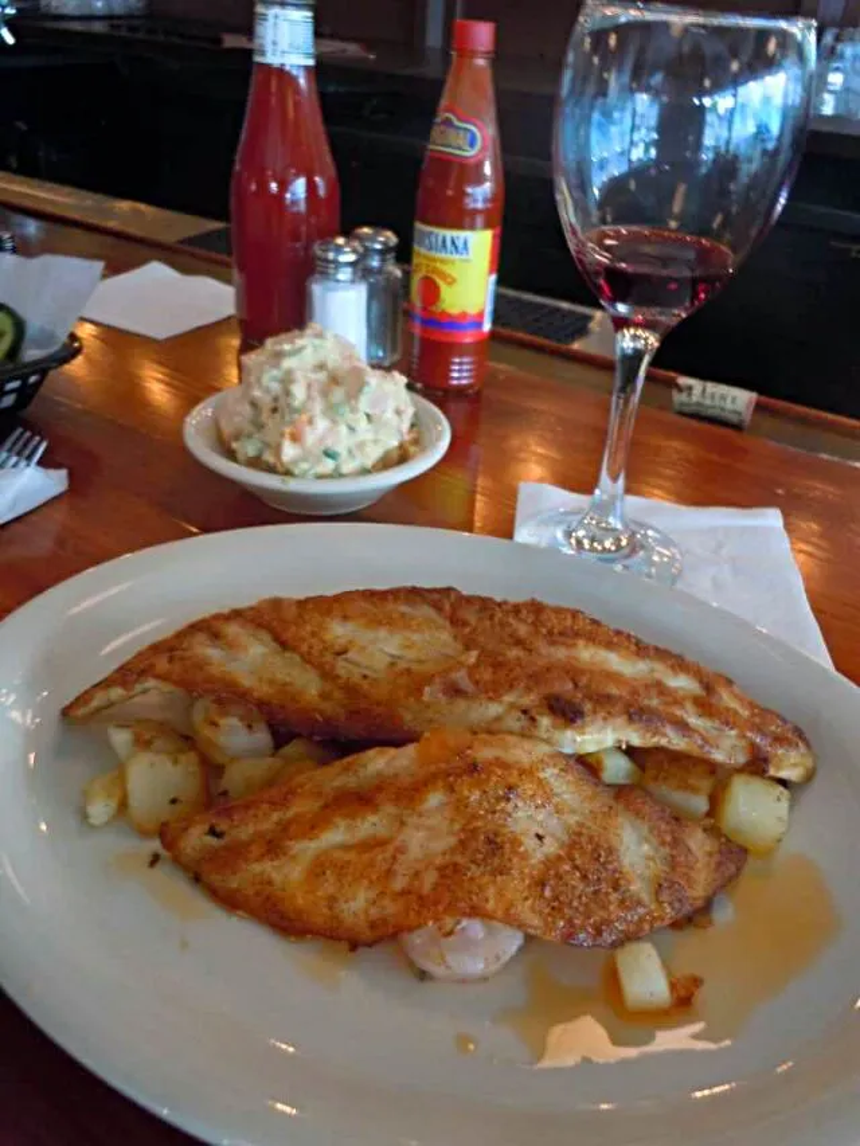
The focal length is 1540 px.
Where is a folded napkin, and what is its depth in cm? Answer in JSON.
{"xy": [718, 560], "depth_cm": 61.1}
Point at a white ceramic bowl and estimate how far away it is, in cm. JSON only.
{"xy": [315, 487], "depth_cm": 59.1}
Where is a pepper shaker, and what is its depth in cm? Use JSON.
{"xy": [382, 293], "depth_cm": 75.4}
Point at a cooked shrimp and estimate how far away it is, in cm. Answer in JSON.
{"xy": [462, 949], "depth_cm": 43.1}
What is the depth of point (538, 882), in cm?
43.1
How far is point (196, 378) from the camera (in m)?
0.75
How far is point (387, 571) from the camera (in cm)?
56.1
